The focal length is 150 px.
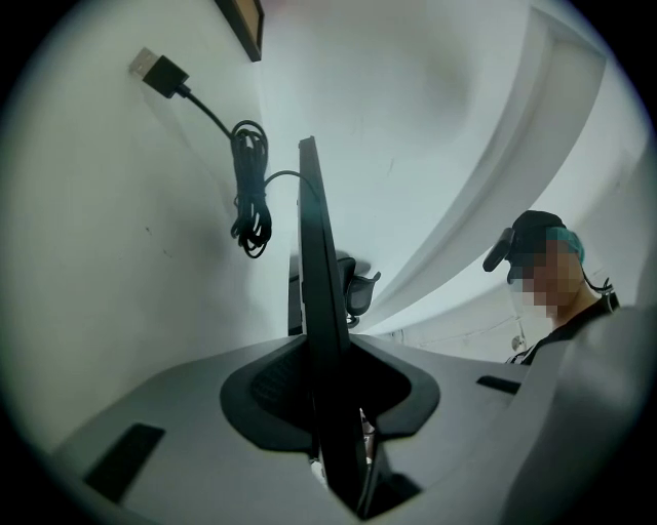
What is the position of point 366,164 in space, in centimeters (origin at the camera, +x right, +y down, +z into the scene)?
(9.3, -23.6, 33.7)

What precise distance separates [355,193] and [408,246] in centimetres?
38.3

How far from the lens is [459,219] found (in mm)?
506

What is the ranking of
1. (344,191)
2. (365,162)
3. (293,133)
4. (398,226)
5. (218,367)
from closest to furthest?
(218,367), (293,133), (365,162), (344,191), (398,226)

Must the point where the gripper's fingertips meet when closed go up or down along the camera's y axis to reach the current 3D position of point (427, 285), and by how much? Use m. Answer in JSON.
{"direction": "down", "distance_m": 0.100}

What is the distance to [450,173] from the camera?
1.132 ft

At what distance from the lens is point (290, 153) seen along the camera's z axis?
11.88 inches

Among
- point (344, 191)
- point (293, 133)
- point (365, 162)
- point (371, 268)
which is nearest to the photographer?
point (293, 133)

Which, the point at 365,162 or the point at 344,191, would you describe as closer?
the point at 365,162

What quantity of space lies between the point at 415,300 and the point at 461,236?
1.763 feet

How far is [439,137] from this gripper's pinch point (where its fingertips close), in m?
0.460

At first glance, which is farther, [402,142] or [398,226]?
[398,226]

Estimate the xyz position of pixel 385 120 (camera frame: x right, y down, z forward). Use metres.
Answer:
(0.118, -0.294, 0.247)

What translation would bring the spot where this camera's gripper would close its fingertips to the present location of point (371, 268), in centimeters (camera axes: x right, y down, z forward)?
(21.1, -1.6, 67.8)

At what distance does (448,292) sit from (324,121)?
105.8cm

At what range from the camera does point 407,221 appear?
1.687 ft

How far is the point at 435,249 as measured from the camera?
2.225ft

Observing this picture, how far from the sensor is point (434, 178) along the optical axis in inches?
14.34

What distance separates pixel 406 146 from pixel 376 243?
14.84 inches

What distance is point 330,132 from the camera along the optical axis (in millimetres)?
271

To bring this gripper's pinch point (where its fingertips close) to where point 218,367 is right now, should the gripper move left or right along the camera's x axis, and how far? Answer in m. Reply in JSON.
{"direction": "left", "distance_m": 0.062}

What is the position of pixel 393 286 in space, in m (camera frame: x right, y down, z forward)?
(0.450, 0.179, 1.023)

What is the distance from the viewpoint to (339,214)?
18.76 inches

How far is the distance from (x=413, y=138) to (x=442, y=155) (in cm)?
10.5

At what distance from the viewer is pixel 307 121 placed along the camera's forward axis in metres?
0.247

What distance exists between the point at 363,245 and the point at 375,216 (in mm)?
157

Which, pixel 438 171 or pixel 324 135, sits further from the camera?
pixel 438 171
